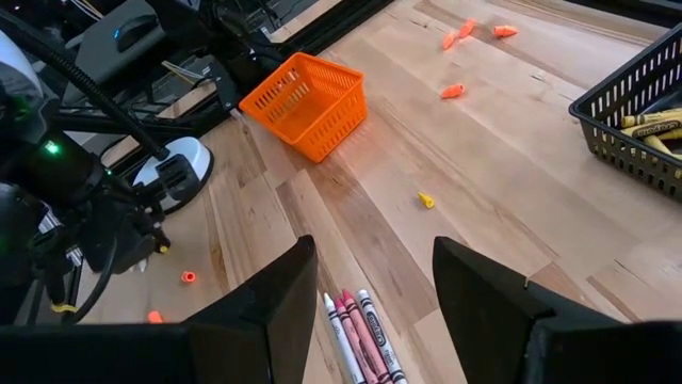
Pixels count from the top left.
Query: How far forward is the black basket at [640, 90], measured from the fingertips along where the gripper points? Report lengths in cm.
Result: It's 18.5 cm.
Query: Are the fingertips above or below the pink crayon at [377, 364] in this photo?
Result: In the photo, the fingertips are above the pink crayon at [377, 364].
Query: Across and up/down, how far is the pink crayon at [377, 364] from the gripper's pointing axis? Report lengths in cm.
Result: In gripper coordinates, pointing the fingers straight at the pink crayon at [377, 364] calls for a shift of 1.2 cm right and 15.4 cm down.
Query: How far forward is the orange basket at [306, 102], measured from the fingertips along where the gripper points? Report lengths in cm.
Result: It's 41.4 cm.
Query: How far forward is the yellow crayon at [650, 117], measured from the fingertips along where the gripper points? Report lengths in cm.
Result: It's 17.3 cm.
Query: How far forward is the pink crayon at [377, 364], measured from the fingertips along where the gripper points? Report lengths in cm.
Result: It's 9.9 cm.
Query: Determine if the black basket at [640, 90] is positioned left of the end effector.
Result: no
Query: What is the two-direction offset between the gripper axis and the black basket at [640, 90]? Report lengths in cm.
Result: Move the gripper 22.0 cm right and 3.6 cm up.
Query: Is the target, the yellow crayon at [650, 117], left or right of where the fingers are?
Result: Confirmed: right.
